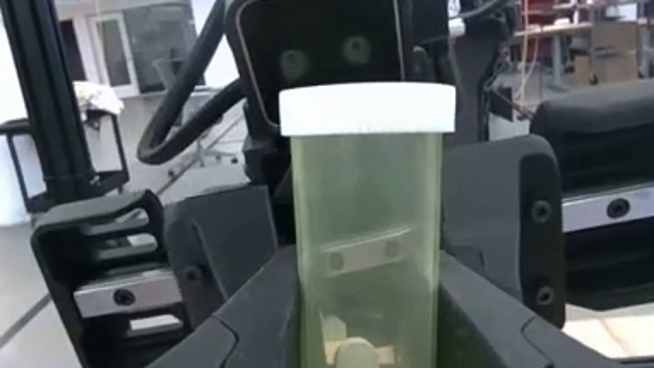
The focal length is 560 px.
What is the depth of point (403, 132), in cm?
7.9
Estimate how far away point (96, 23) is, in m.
4.342
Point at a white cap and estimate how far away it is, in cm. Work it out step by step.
Position in the image: (362, 106)
Edge pixels: (279, 110), (454, 106)
Size in the image = sqrt((454 - 279)^2 + (110 - 106)^2) = 175 px
True size ≈ 2.6 cm
Depth = focal length * true size / size in the image = 560 * 2.6 / 175 = 8.3 cm
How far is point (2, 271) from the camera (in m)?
3.150
